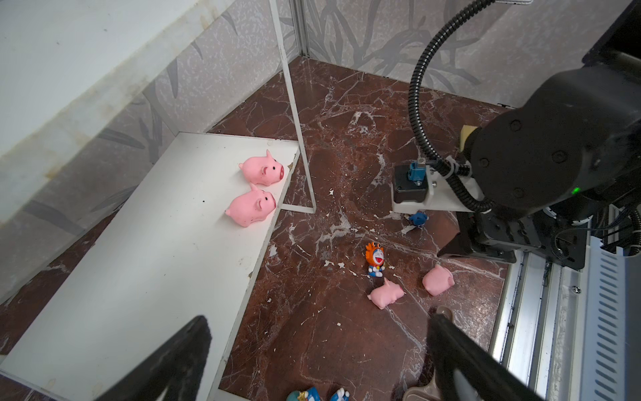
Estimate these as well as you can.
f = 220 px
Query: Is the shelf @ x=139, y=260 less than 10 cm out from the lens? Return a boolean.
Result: False
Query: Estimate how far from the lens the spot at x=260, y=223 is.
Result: 24.5 cm
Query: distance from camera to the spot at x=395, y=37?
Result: 64.7 cm
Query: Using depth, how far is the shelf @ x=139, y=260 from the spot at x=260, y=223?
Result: 13.1 cm
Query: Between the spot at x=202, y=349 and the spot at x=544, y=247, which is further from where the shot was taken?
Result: The spot at x=544, y=247
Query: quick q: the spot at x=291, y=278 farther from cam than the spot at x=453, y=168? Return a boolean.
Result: True
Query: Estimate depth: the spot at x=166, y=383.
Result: 7.0 cm
